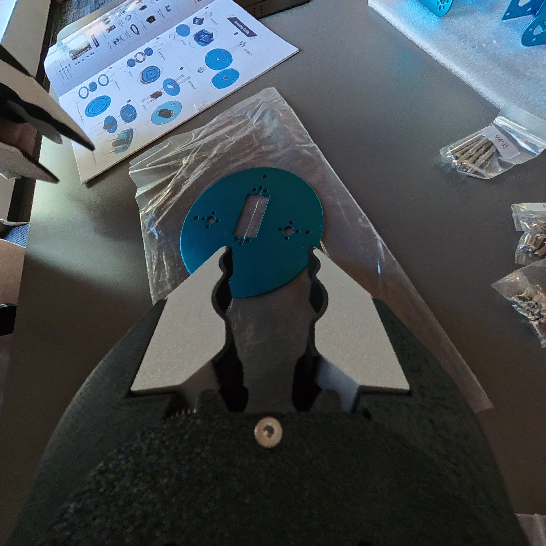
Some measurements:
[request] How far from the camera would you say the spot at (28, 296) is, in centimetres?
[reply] Roughly 21.3 centimetres.
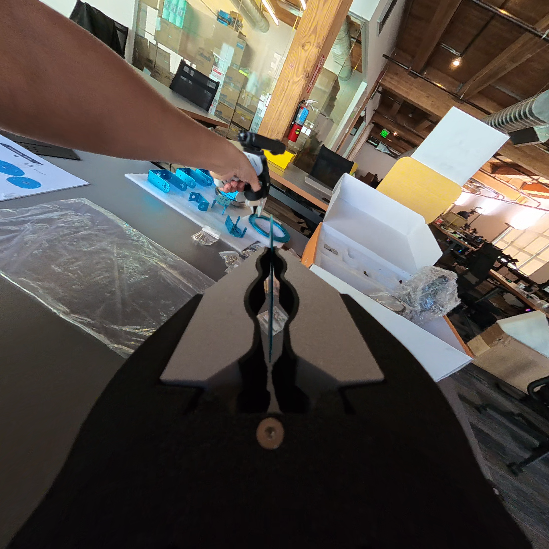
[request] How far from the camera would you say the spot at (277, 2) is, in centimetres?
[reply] Roughly 378.3 centimetres.
